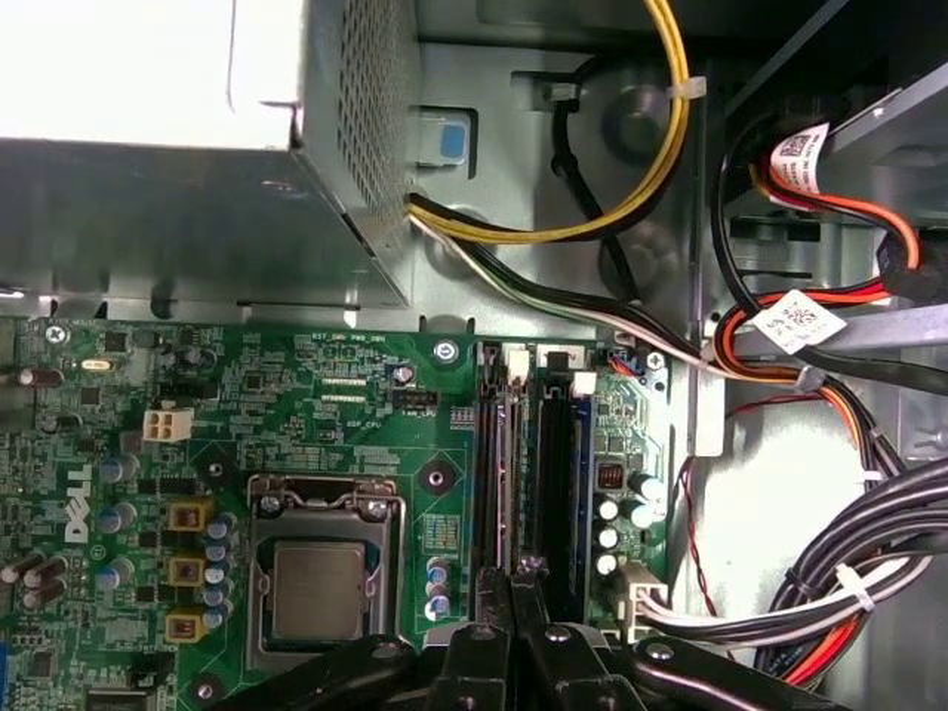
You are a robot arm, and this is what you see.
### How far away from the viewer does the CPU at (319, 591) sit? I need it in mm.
In camera coordinates, the CPU at (319, 591) has a depth of 194 mm.

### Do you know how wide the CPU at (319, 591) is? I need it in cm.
Measured across, the CPU at (319, 591) comes to 3.0 cm.

